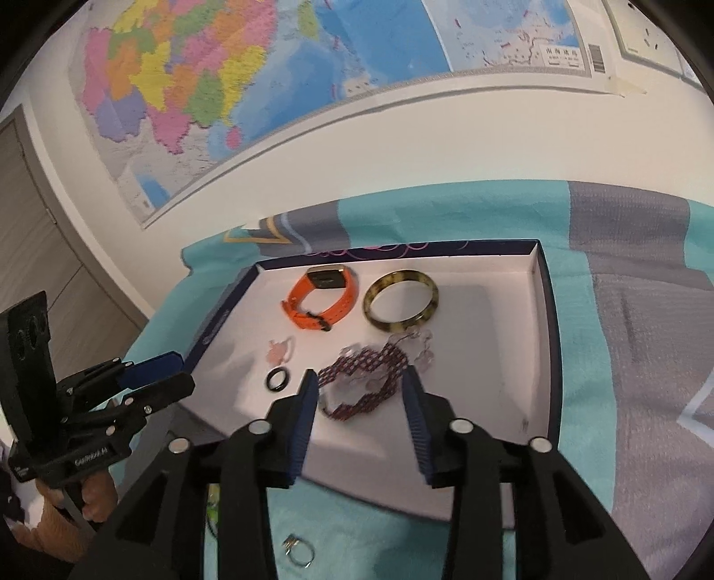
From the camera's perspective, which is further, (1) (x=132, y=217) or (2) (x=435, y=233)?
(1) (x=132, y=217)

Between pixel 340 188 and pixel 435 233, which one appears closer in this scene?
pixel 435 233

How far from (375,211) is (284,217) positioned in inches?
5.29

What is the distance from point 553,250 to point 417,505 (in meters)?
0.22

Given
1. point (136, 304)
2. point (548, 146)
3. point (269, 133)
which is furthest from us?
point (136, 304)

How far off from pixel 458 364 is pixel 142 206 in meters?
0.73

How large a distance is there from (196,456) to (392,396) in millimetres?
126

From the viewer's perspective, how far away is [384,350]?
0.569 feet

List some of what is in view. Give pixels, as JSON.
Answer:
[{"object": "purple beaded bracelet", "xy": [366, 379]}]

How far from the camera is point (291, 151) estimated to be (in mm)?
282

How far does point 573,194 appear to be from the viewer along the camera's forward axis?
180 mm

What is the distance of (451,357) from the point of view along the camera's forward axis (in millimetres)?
170

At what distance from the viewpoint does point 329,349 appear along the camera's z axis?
0.702 ft

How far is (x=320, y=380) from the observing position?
0.616 feet

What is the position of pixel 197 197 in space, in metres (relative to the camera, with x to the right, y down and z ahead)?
(-0.288, -0.198, 0.399)

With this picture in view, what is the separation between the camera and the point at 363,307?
0.22m

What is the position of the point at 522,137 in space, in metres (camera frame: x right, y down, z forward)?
(0.150, -0.156, 0.181)

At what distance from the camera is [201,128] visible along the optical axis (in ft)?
0.93
